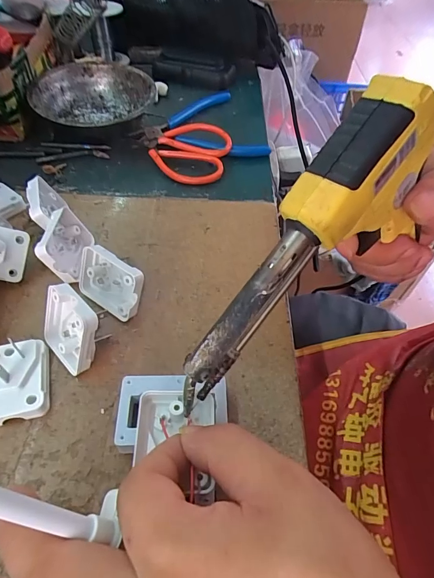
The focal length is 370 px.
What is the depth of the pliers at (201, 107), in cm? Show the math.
Edges: (131, 135), (270, 150)
True span across the line of sight ≈ 15.9 cm
Span in pixels = √((270 − 131)² + (150 − 135)²) = 140 px
Depth = focal length × true span / span in pixels = 370 × 15.9 / 140 = 42.0 cm
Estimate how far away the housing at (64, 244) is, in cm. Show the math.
Edges: (79, 220), (52, 272)
True span across the line of sight ≈ 4.4 cm
Span in pixels = √((79 − 52)² + (272 − 220)²) = 59 px
Depth = focal length × true span / span in pixels = 370 × 4.4 / 59 = 27.6 cm
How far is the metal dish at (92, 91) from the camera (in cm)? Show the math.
Edges: (27, 94), (156, 94)
True span across the line of sight ≈ 14.3 cm
Span in pixels = 156 − 27 = 129 px
Depth = focal length × true span / span in pixels = 370 × 14.3 / 129 = 41.0 cm
